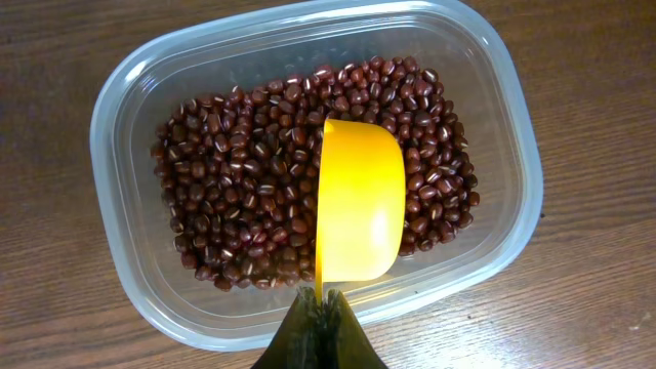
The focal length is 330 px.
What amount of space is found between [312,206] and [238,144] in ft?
0.136

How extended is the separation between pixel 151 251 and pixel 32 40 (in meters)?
0.158

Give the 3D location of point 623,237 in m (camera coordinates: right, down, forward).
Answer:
(0.192, 0.034, 0.212)

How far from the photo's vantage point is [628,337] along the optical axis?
207 millimetres

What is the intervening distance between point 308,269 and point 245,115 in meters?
0.074

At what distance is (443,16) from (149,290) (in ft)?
0.482

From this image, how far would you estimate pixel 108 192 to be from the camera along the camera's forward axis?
4.37 inches

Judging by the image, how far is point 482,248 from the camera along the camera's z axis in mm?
130

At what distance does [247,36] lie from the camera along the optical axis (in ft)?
0.401

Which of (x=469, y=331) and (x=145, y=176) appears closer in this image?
(x=145, y=176)

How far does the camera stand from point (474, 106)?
14.5 cm

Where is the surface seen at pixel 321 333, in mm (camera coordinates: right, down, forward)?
(-1, 34, 75)

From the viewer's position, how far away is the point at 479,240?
0.134 meters

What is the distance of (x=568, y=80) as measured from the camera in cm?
21.7

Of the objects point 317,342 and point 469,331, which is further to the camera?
point 469,331

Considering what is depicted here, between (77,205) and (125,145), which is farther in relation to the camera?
(77,205)

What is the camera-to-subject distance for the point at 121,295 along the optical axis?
0.584 ft

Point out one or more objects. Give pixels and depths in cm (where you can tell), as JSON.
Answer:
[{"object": "clear tub", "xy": [113, 133]}, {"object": "yellow scoop", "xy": [358, 200]}, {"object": "beans", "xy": [236, 195], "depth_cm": 13.9}]
